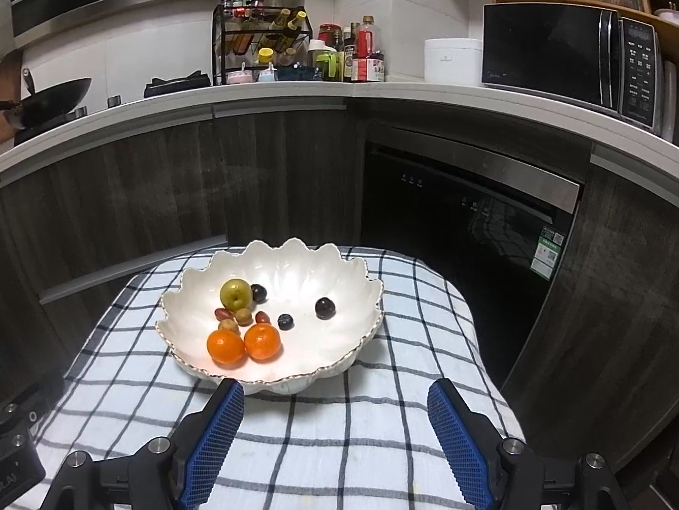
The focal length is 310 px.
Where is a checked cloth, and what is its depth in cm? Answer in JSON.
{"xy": [335, 503], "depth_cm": 23.1}
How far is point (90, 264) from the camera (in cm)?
62.1
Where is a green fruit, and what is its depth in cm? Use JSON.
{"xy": [236, 294], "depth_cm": 41.9}
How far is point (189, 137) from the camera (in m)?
0.61
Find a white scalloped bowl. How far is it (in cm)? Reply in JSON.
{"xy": [295, 273], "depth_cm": 48.8}
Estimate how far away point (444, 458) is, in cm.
26.1
